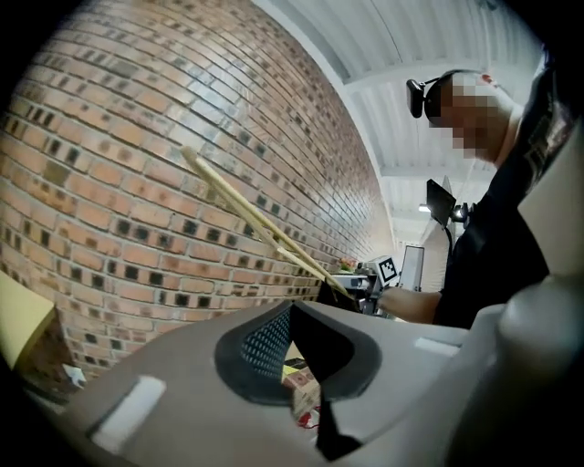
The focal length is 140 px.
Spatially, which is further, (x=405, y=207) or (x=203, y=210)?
(x=405, y=207)

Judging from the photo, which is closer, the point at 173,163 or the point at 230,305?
the point at 173,163

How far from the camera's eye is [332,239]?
981mm

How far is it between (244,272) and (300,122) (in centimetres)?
78.2

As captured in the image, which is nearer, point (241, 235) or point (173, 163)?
point (173, 163)

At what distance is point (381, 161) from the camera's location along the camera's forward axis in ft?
6.367

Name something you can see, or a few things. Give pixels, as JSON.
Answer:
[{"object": "hanger", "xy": [245, 213]}]

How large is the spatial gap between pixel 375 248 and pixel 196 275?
248.5 centimetres

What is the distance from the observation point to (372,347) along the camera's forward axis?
0.045m

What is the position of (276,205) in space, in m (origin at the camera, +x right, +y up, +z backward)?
(-0.064, 0.119, -0.593)

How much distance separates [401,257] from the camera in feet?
13.104

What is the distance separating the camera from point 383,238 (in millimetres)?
2638

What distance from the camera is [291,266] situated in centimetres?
71.6

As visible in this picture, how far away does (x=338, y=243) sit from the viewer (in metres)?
1.067

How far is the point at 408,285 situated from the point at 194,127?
254.0 centimetres

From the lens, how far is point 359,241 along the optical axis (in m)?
1.450

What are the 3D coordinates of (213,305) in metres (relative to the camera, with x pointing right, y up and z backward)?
(-0.296, -0.274, -0.444)

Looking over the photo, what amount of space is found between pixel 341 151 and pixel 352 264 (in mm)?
908
